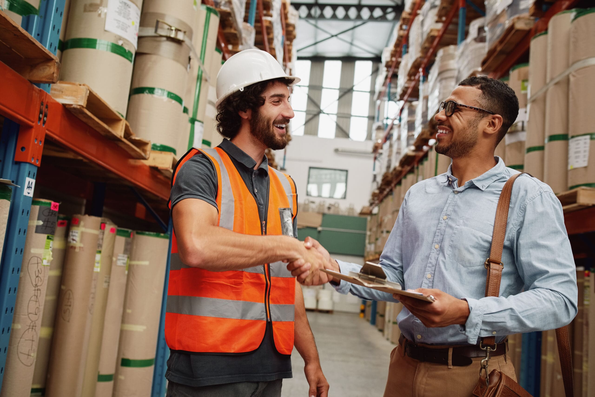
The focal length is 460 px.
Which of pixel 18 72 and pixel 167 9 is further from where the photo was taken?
pixel 167 9

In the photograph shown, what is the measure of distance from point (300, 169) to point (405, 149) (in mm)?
11182

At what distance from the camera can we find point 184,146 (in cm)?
408

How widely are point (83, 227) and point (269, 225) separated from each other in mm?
1678

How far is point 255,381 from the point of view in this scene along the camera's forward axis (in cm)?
165

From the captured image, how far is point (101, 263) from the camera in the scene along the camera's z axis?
3.22 meters

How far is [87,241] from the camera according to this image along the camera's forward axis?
2955 millimetres

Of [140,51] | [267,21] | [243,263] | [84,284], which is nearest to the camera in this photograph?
[243,263]

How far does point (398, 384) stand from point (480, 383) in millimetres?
344

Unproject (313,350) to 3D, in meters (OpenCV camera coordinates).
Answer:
(0.07, 0.66, 2.00)

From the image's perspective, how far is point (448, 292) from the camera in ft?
5.45

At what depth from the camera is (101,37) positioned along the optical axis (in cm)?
284

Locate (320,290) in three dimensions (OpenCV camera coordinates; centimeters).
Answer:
(79, 311, 1551)

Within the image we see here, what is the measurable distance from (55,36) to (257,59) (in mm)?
997

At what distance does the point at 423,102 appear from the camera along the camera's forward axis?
740cm

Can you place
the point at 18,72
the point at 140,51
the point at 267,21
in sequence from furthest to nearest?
the point at 267,21 → the point at 140,51 → the point at 18,72

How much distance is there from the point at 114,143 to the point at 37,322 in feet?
3.87

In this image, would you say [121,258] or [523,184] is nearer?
[523,184]

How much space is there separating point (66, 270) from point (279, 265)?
5.78 feet

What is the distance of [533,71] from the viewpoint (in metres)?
3.73

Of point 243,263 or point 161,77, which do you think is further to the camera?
point 161,77

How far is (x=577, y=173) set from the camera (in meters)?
3.04

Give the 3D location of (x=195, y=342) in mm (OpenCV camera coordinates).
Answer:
(-353, 499, 1584)
